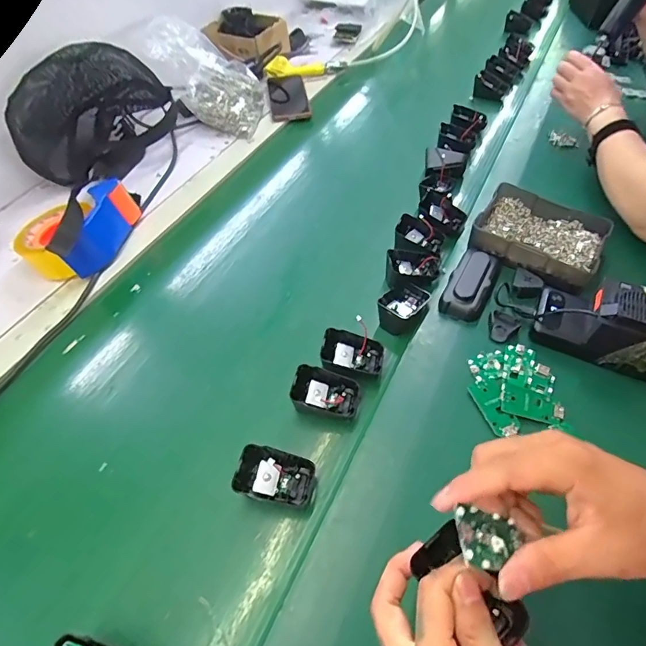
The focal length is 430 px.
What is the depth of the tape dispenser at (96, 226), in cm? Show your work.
Edges: (31, 267), (137, 202)
True size ≈ 17.4 cm
Size in pixels = sqrt((137 - 31)^2 + (267 - 202)^2) = 124 px
Distance = focal length * true size / size in pixels = 430 * 17.4 / 124 = 60.3 cm
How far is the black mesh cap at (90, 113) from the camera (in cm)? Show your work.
Edges: (29, 168), (139, 59)
True size ≈ 25.8 cm
Size in pixels = sqrt((139 - 29)^2 + (168 - 59)^2) = 155 px
Distance = focal length * true size / size in pixels = 430 * 25.8 / 155 = 71.6 cm
